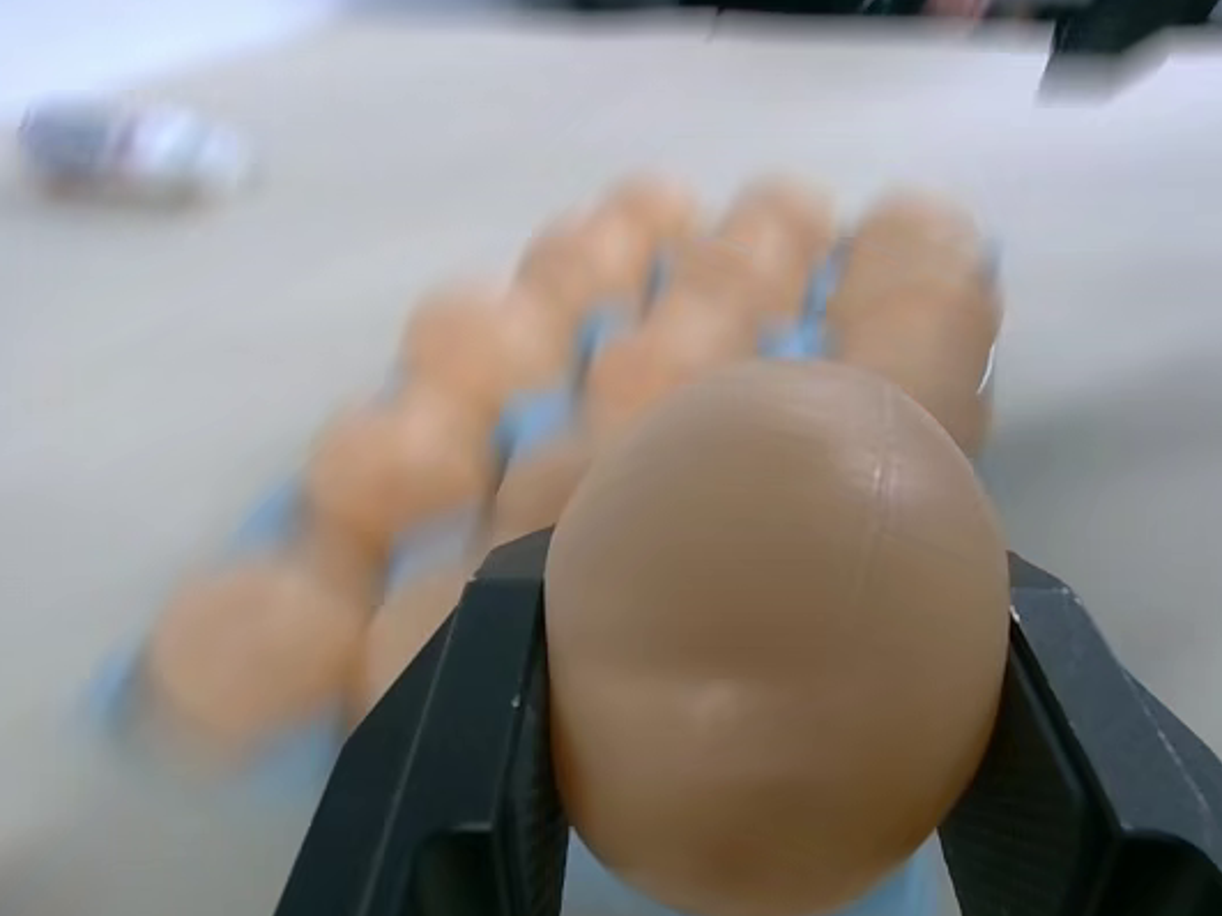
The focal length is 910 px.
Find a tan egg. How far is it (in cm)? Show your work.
Location: (778, 599)
Endpoints: (548, 643), (1006, 643)
Apparent span = 1006 − 548 = 458 px
True span ≈ 3.6 cm
Depth = focal length × true span ÷ apparent span = 910 × 3.6 ÷ 458 = 7.2 cm
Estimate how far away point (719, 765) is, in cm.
6.6
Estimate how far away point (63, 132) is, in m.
0.464
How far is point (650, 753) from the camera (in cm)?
6.7
